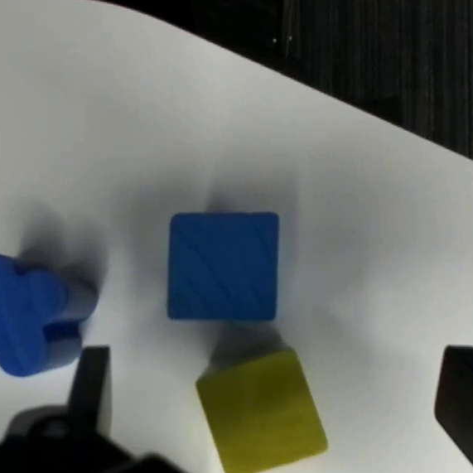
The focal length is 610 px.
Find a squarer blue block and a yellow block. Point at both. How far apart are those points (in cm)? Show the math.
Squarer blue block: pixel (221, 242), depth ≈ 16.8 cm
Yellow block: pixel (258, 403), depth ≈ 16.6 cm
Difference in the image plane ≈ 4.6 cm
Depth difference = 16.8 - 16.6 = 0.2 cm
Distance = √(difference in the image plane² + depth difference²) = √(4.6² + 0.2²) = 4.6 cm
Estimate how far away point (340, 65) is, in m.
0.990
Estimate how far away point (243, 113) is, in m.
0.228
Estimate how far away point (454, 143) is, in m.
0.961
